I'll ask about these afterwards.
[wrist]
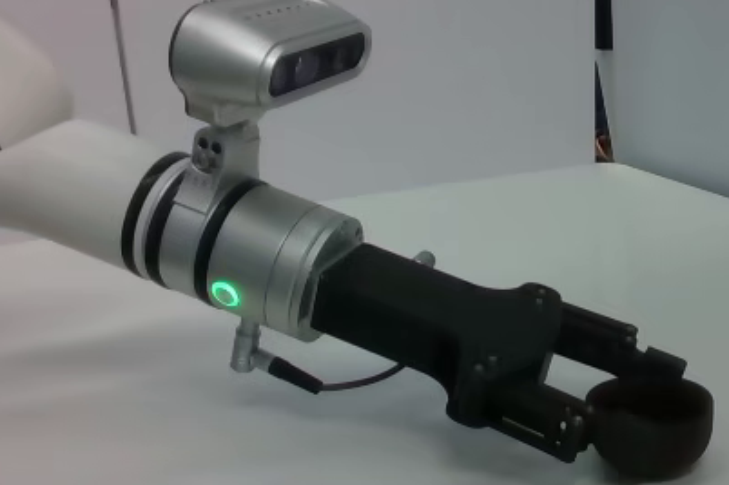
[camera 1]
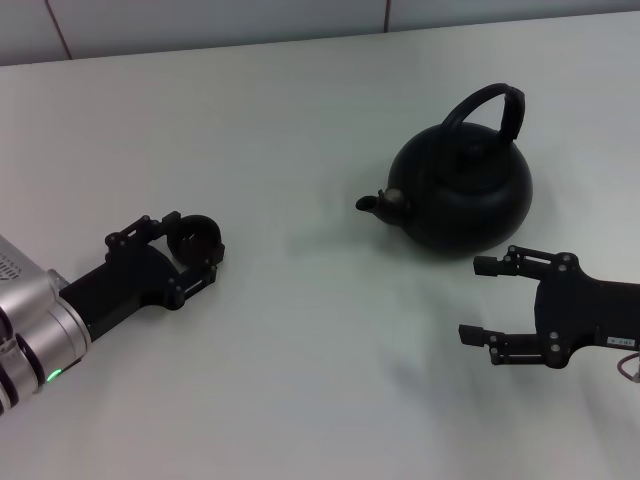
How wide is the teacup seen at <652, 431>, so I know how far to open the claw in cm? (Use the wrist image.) approximately 5.0 cm
